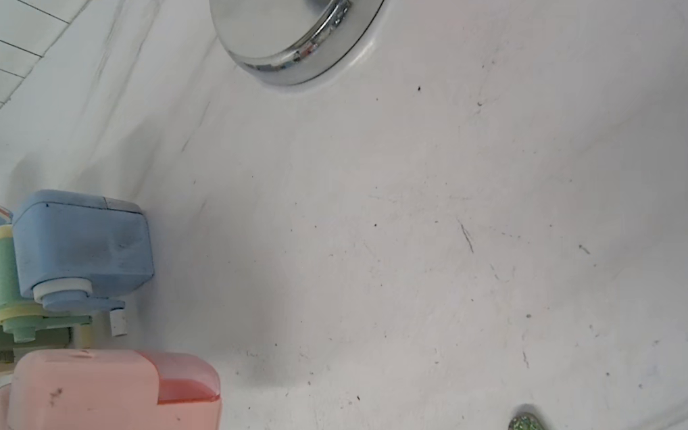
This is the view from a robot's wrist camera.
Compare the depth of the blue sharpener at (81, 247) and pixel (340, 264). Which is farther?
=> the blue sharpener at (81, 247)
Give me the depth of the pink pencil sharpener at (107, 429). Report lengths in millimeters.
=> around 195 mm
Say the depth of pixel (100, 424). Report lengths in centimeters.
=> around 19.4 cm
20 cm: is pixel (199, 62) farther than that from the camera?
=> yes
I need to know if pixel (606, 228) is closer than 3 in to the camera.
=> no
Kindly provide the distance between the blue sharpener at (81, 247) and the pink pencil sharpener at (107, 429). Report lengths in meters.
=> around 0.185 m
